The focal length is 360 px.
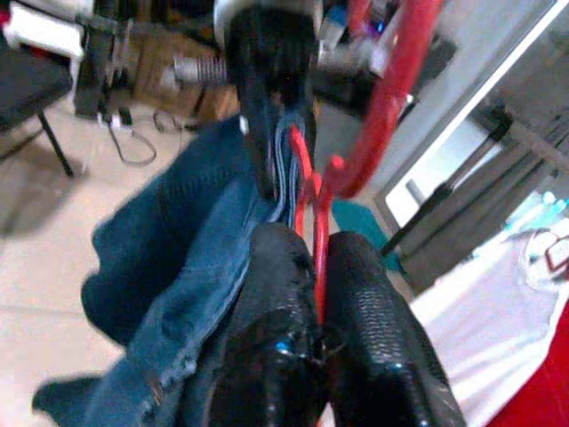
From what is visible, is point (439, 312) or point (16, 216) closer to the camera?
point (439, 312)

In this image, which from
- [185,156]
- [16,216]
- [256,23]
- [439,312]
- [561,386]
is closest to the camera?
[256,23]

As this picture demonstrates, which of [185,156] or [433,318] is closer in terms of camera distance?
[185,156]

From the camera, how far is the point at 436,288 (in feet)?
2.65

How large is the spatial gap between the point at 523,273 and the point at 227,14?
61.0 cm

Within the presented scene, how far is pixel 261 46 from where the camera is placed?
187 millimetres

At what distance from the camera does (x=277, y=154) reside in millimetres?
178

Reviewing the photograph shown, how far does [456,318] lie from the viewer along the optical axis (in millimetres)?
674

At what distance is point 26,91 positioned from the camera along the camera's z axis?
2.805 ft

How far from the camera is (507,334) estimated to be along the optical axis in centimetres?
50.5

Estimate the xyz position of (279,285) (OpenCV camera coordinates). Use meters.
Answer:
(-0.001, 0.014, 0.065)

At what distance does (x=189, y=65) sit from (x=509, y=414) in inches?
22.91

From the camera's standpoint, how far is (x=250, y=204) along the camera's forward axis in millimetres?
204

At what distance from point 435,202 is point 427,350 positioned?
756mm

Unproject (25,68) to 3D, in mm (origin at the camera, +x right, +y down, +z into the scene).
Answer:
(-661, -358, 908)

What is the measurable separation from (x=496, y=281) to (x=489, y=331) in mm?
129

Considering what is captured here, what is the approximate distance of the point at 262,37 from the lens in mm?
188

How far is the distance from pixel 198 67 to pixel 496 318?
583mm

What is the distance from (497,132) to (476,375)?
1.473 ft

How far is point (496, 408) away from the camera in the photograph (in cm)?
47.6

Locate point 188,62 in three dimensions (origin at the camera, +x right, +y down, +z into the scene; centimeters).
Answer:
(-5.2, -7.9, 19.3)

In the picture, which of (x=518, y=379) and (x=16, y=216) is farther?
(x=16, y=216)

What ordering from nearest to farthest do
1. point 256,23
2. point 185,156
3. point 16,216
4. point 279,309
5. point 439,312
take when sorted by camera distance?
point 279,309 → point 256,23 → point 185,156 → point 439,312 → point 16,216
